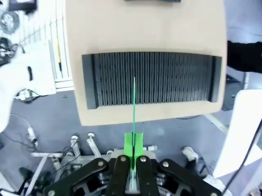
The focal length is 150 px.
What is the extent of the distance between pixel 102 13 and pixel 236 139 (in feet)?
2.970

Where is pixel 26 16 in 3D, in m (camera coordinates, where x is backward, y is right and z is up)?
(-0.471, -0.483, 0.400)

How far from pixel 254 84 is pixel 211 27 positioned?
1845 millimetres

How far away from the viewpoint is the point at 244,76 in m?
1.497

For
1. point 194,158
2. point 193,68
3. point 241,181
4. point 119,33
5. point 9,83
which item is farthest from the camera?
point 241,181

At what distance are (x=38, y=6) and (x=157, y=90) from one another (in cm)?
64.3

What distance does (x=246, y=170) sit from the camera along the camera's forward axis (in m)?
2.060

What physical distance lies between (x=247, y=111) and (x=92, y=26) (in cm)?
83.9

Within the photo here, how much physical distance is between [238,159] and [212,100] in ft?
2.144

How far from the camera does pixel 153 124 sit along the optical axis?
1.607 meters

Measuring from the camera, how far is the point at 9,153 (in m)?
1.586

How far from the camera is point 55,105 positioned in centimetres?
141.9

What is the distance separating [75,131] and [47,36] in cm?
122.2

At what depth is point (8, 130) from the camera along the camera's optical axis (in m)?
1.455

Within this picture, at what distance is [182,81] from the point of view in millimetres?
488

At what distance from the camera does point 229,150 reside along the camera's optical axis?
2.299 feet

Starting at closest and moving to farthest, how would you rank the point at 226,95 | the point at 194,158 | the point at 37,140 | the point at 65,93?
1. the point at 226,95
2. the point at 65,93
3. the point at 37,140
4. the point at 194,158

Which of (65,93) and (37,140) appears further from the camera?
(37,140)

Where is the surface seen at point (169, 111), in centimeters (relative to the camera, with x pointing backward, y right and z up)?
(-54.8, 15.1, -3.8)

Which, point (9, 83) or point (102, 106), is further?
point (102, 106)

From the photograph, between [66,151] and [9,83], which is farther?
[66,151]

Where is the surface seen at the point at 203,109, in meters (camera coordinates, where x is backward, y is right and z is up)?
(-0.562, 0.305, -0.030)

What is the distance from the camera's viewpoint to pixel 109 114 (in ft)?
1.733
